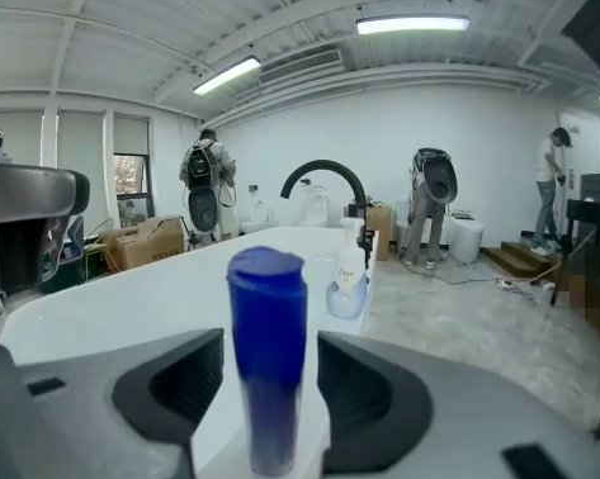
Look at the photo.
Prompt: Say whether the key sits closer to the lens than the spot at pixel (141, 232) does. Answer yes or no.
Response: This image doesn't seem to have a key in it.

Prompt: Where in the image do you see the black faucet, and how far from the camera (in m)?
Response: (348, 176), 0.40 metres

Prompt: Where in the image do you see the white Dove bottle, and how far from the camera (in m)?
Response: (349, 283), 0.28 metres

